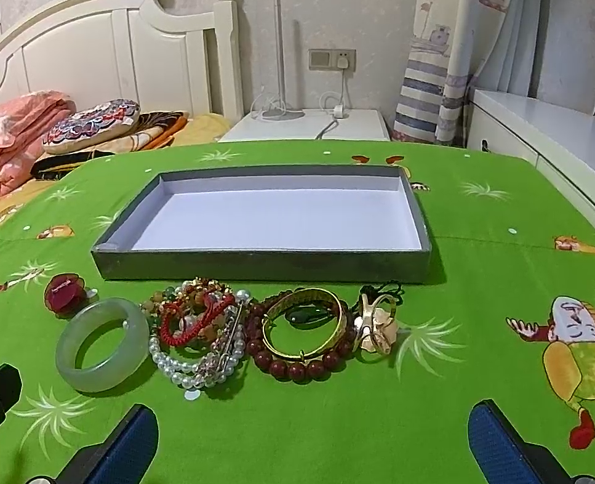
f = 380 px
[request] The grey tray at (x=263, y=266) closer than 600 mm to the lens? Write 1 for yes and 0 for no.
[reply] 1
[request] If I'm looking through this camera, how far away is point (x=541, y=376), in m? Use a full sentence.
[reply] From the lens, point (x=541, y=376) is about 0.207 m away.
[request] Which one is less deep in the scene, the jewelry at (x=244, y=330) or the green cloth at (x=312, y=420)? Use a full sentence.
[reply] Comparing how far the jewelry at (x=244, y=330) and the green cloth at (x=312, y=420) are from the camera, the nearer is the green cloth.
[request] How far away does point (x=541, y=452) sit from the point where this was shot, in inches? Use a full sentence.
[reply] The z-distance from the camera to point (x=541, y=452) is 2.7 in.
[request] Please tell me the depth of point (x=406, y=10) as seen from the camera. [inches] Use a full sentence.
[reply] From where the picture was taken, point (x=406, y=10) is about 46.6 in away.
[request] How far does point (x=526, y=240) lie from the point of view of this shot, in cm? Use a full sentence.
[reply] Seen from the camera, point (x=526, y=240) lies at a depth of 34.4 cm.
